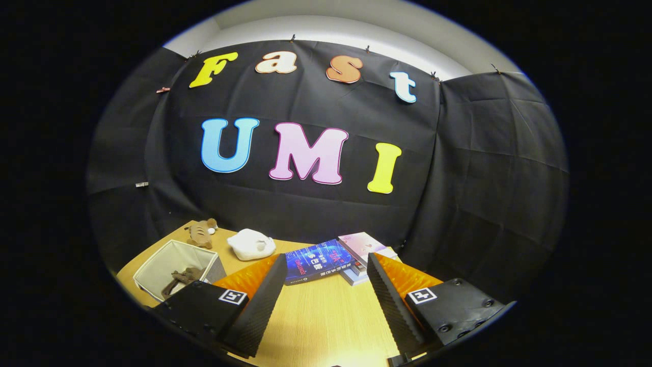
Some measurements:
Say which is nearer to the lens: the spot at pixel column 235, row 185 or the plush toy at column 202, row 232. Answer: The plush toy at column 202, row 232.
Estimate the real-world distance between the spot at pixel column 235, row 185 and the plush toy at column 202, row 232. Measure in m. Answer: Around 0.337 m.
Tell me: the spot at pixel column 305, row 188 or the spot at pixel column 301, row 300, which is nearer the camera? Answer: The spot at pixel column 301, row 300.
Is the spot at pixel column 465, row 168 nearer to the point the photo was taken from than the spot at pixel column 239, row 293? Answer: No.
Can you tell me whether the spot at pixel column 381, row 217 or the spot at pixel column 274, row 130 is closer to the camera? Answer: The spot at pixel column 274, row 130.
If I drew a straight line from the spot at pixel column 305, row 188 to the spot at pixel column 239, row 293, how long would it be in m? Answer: Around 0.791 m.
